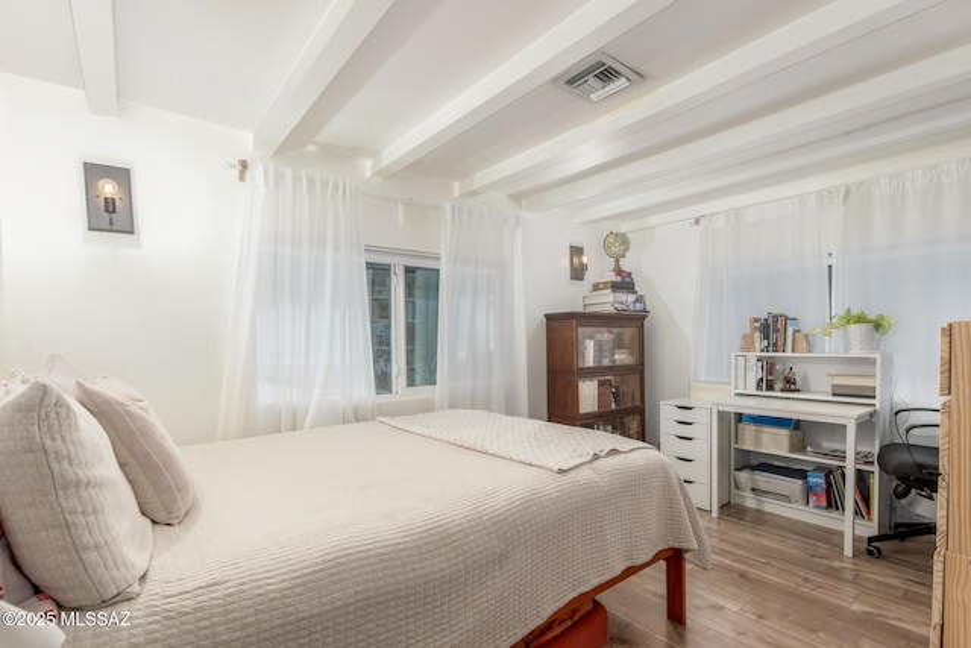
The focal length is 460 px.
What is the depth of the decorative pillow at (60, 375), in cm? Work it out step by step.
Endpoints: (48, 355), (84, 379)
Real size ≈ 15.1 cm
Size in pixels = √((84 − 48)² + (379 − 355)²) = 43 px
Distance from the camera = focal length × real size ÷ size in pixels = 460 × 15.1 ÷ 43 = 161.5 cm
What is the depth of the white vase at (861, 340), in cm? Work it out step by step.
Endpoints: (845, 336), (880, 336)
Real size ≈ 21.5 cm
Size in pixels = 880 − 845 = 35 px
Distance from the camera = focal length × real size ÷ size in pixels = 460 × 21.5 ÷ 35 = 282.6 cm
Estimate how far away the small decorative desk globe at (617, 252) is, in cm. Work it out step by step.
Endpoints: (616, 231), (616, 276)
Real size ≈ 41.2 cm
Size in pixels = 276 − 231 = 45 px
Distance from the camera = focal length × real size ÷ size in pixels = 460 × 41.2 ÷ 45 = 421.2 cm
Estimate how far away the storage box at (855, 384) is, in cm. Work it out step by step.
Endpoints: (830, 384), (876, 387)
Real size ≈ 29.3 cm
Size in pixels = √((876 − 830)² + (387 − 384)²) = 46 px
Distance from the camera = focal length × real size ÷ size in pixels = 460 × 29.3 ÷ 46 = 293.0 cm
